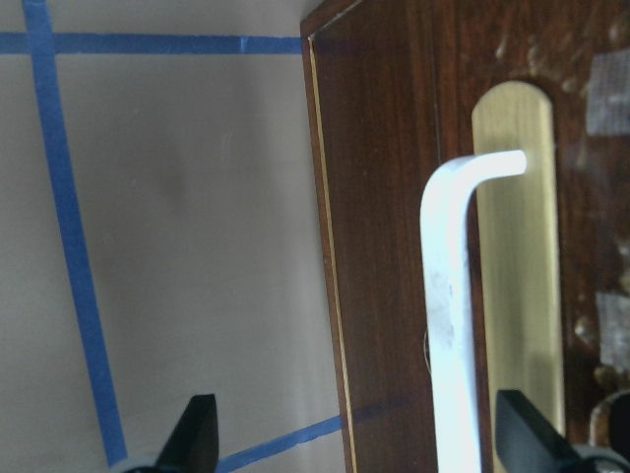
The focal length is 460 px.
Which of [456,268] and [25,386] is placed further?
[25,386]

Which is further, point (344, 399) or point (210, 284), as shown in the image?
point (344, 399)

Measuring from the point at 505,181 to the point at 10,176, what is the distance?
228 mm

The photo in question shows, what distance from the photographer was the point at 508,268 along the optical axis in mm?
157

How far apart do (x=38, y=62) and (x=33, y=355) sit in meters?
0.149

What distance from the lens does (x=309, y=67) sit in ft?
0.905

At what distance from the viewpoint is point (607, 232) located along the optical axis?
128 millimetres

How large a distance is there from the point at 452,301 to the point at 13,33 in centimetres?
23.6

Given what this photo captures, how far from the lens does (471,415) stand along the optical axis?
0.144 meters

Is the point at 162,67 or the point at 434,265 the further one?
the point at 162,67

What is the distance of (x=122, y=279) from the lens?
255mm

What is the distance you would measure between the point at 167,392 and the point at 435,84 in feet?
0.737

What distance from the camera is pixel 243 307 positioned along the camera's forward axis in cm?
28.8

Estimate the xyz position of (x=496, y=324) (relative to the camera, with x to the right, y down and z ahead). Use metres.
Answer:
(0.063, 0.032, 0.166)

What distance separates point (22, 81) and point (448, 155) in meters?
0.206

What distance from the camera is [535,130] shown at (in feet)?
0.458

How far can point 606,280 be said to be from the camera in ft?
0.427

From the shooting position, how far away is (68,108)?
234 millimetres

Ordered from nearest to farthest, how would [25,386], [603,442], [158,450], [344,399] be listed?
[603,442] → [25,386] → [158,450] → [344,399]

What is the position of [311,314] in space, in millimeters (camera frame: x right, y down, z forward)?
(-8, 53, 309)

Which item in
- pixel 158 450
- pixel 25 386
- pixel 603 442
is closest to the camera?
pixel 603 442

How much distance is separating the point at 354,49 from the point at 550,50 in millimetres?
115

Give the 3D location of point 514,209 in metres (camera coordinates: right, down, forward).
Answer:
(0.062, -0.009, 0.150)
